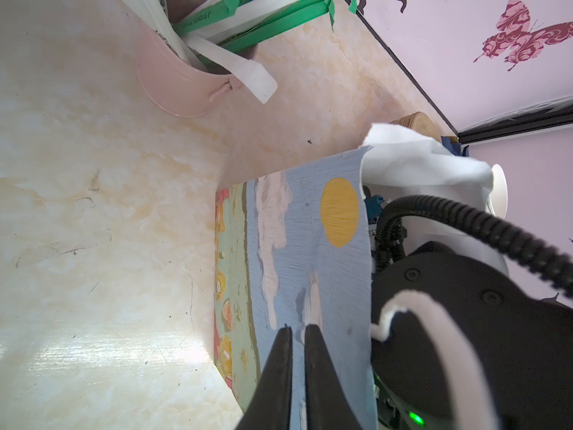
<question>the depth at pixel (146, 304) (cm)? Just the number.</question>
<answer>28.0</answer>
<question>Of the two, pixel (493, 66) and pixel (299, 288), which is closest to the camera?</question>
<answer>pixel (299, 288)</answer>
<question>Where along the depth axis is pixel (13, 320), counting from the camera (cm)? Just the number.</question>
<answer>22.5</answer>
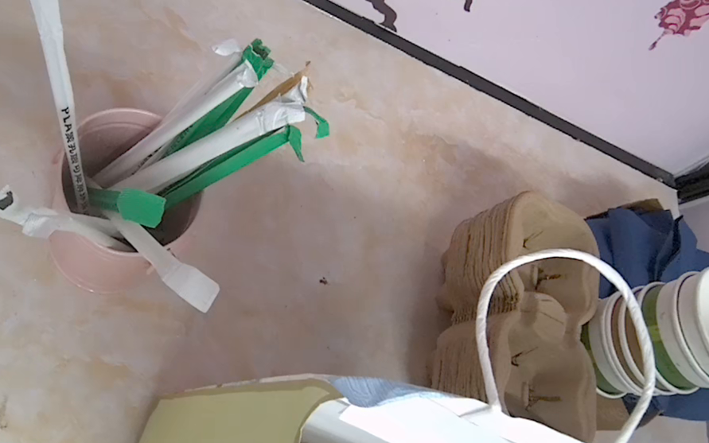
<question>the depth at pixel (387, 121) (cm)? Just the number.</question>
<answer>62.4</answer>
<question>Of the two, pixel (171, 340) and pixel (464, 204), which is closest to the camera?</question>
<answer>pixel (171, 340)</answer>
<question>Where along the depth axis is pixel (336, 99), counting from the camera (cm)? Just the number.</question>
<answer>59.3</answer>
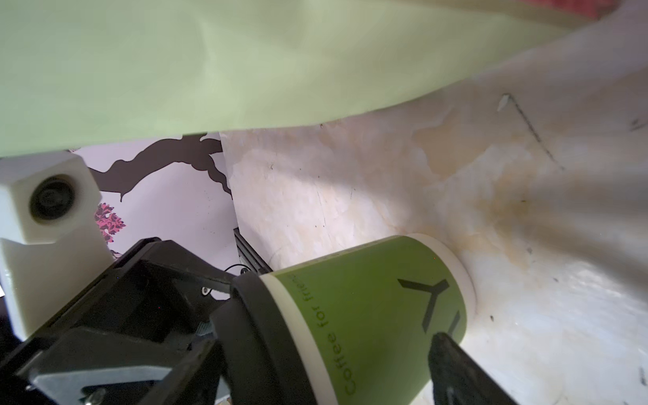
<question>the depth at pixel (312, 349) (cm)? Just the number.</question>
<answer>9.0</answer>
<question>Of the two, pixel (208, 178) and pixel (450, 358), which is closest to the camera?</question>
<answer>pixel (450, 358)</answer>
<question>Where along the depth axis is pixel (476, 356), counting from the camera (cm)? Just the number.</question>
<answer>15.2</answer>
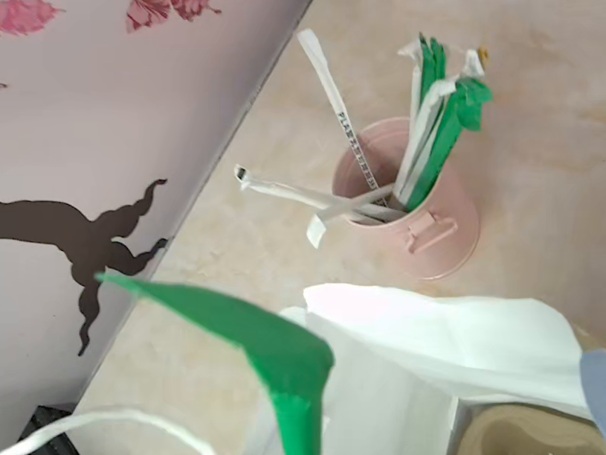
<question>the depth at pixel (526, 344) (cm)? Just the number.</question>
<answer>16.6</answer>
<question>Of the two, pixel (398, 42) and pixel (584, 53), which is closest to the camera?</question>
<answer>pixel (584, 53)</answer>
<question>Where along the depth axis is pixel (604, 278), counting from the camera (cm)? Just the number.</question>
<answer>38.8</answer>
